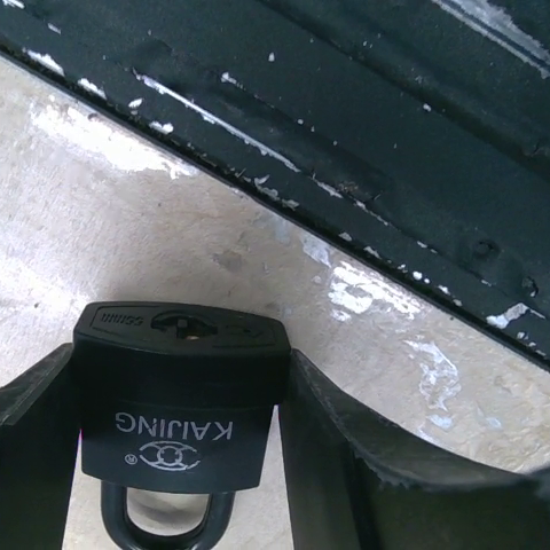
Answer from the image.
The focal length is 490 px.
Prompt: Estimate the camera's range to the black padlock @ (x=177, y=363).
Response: Approx. 4.7 in

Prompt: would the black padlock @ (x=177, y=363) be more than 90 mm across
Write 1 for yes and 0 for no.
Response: 0

